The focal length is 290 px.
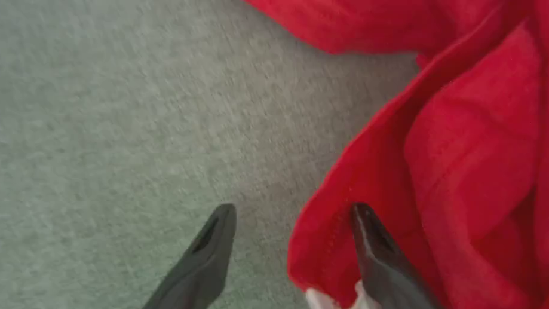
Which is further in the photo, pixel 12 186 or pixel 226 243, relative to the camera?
pixel 12 186

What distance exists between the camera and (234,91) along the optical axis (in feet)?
0.38

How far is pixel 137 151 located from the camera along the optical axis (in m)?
0.11

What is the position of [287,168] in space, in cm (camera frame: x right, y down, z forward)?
(0.5, 0.5, 11.1)

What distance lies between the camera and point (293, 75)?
118 mm

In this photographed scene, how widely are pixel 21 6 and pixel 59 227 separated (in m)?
0.09

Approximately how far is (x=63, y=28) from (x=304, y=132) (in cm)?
10.2

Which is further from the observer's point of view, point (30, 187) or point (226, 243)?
point (30, 187)

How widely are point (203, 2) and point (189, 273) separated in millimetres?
104

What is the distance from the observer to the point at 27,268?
0.349ft

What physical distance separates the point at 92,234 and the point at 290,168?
0.07m

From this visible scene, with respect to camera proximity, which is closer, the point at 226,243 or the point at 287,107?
the point at 226,243

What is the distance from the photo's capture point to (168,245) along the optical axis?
0.11 m

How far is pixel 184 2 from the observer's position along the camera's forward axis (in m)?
0.12

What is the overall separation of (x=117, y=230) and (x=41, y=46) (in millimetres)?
78

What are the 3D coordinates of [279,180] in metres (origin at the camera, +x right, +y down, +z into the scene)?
(0.002, 0.010, 0.110)

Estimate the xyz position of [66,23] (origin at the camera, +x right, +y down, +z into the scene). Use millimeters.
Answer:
(-81, -51, 124)

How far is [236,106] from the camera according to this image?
4.53 inches

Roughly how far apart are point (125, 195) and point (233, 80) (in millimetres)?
57

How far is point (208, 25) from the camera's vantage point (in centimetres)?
12.2

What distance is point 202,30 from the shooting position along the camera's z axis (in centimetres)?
12.2
